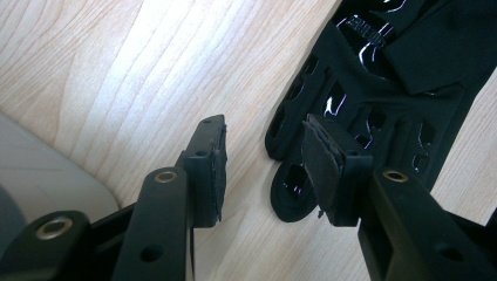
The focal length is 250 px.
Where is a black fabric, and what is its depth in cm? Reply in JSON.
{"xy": [399, 67], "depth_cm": 14.1}
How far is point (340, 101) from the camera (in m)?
0.138
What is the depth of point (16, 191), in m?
0.075
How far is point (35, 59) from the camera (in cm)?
14.7
